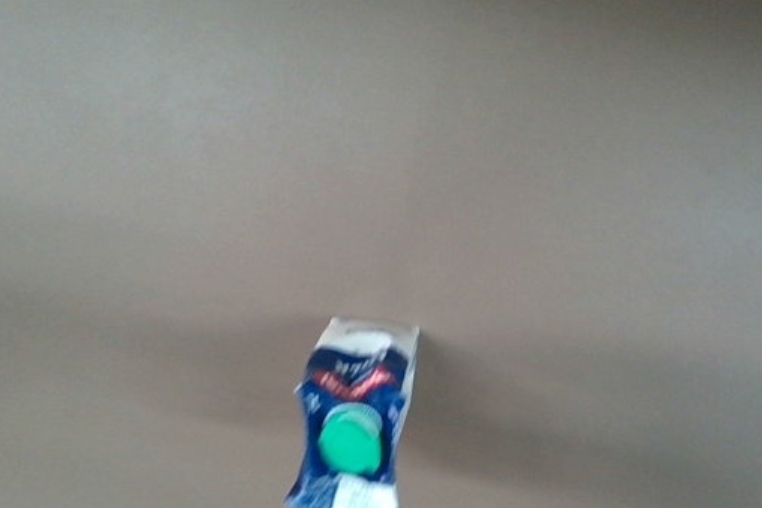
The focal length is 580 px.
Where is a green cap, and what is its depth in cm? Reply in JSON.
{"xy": [349, 442], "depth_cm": 29.8}
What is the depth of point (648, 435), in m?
0.485
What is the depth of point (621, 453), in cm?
49.1
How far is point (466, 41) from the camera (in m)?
0.437
